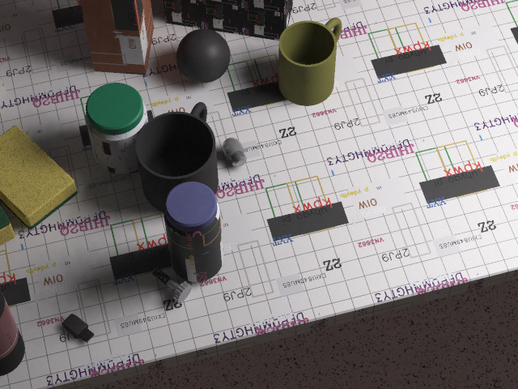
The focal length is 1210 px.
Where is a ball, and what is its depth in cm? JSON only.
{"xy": [203, 56], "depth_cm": 146.8}
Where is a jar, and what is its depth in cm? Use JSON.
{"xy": [115, 126], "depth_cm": 137.1}
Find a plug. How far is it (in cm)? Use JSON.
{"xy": [234, 151], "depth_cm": 144.6}
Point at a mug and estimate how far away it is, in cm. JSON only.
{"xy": [176, 153], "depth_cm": 146.3}
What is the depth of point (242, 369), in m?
2.191
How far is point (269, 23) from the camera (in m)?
1.526
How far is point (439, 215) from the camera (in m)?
1.420
